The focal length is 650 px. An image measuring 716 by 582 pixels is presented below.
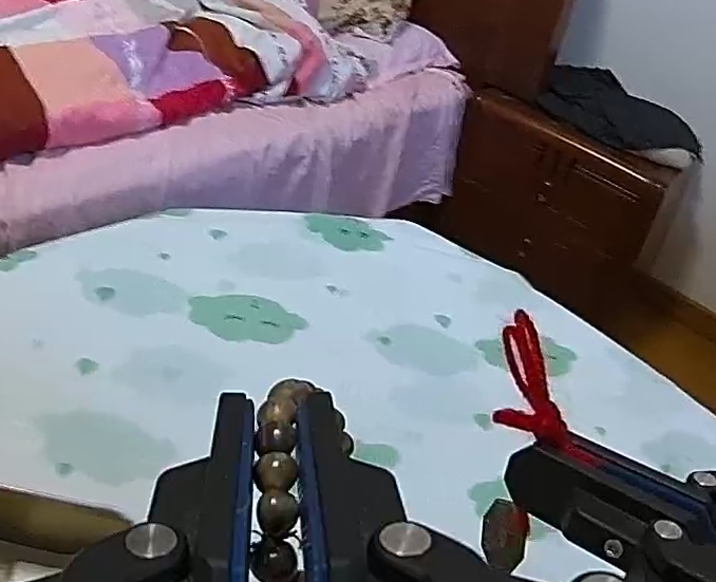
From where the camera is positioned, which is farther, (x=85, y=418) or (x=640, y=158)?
(x=640, y=158)

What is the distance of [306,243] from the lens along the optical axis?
466 millimetres

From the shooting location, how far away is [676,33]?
1464 millimetres

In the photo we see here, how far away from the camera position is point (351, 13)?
1470mm

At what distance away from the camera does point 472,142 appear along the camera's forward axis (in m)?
1.53

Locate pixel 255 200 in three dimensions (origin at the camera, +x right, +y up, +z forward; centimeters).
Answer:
(-16.9, 14.9, 105.6)

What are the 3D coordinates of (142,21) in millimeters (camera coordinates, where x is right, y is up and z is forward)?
(-386, 492, 1068)

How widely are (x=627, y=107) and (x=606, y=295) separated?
472 millimetres

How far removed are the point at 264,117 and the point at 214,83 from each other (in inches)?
4.27

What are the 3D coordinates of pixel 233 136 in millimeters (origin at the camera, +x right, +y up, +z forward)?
(-200, 251, 1027)

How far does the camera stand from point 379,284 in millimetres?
448

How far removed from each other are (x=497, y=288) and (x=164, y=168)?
23.71 inches

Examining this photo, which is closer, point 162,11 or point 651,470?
point 651,470

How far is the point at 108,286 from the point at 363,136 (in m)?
0.93

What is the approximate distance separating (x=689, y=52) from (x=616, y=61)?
8.38 inches

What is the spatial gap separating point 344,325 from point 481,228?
124.6 centimetres

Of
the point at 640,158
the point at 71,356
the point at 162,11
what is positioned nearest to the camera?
the point at 71,356

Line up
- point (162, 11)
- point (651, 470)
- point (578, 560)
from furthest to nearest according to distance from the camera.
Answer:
1. point (162, 11)
2. point (578, 560)
3. point (651, 470)

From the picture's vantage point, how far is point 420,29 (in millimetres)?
1568

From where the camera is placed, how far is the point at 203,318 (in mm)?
381

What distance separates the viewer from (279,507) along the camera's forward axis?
4.10 inches

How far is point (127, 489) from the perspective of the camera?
0.27 metres

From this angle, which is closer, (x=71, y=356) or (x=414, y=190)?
(x=71, y=356)
